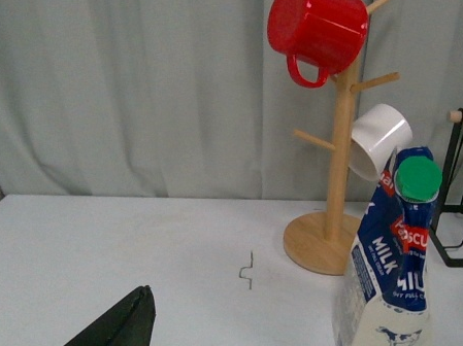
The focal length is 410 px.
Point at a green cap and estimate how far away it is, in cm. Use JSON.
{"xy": [418, 172], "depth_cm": 28.0}
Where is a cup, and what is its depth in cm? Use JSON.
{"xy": [317, 25], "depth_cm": 35.3}
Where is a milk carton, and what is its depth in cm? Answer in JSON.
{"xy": [382, 318], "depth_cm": 31.6}
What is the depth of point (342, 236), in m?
0.541
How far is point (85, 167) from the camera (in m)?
0.599
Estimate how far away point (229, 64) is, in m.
0.505
